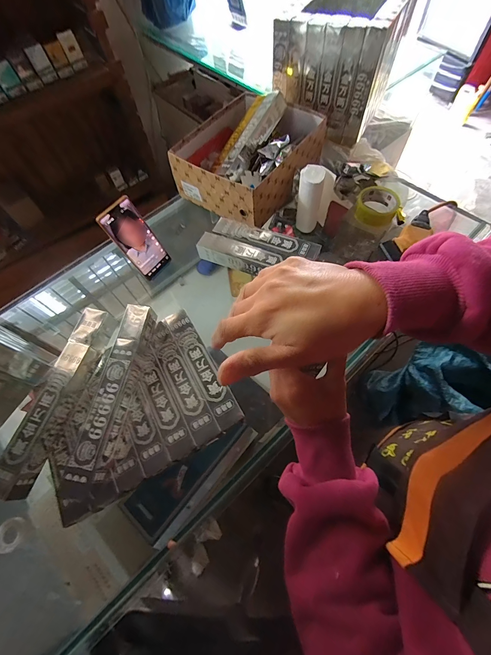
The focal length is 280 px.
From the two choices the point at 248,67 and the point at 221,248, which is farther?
the point at 248,67

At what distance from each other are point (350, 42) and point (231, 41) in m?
0.823

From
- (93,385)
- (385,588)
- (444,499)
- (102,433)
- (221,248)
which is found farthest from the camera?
(221,248)

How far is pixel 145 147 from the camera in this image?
1.321m

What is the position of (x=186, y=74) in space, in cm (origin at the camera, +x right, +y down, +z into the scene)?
(-27.9, -120.2, 134.0)

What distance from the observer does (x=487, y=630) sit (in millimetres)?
152

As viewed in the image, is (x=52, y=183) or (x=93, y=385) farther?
(x=52, y=183)

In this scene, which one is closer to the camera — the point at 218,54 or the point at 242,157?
the point at 242,157

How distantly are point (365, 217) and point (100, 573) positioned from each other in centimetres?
92.0

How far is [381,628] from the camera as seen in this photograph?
22.3 centimetres

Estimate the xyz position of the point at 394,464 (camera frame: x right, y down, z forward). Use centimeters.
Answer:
(19.1, 17.5, 36.0)

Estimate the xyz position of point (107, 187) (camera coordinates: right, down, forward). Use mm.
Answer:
(-662, -669, 1347)

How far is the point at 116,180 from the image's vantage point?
52.01 inches

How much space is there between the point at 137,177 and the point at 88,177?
0.729 feet

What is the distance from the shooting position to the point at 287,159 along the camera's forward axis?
59.4 cm

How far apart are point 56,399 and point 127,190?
1269 millimetres

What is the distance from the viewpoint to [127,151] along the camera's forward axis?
4.349 feet

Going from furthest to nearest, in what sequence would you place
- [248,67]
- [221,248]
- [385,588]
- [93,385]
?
[248,67], [221,248], [93,385], [385,588]

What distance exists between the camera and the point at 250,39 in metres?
1.115

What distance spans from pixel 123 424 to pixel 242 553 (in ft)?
2.961

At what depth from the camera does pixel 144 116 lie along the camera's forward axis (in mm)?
1489

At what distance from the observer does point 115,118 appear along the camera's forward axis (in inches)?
48.13

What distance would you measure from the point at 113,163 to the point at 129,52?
1.507 ft
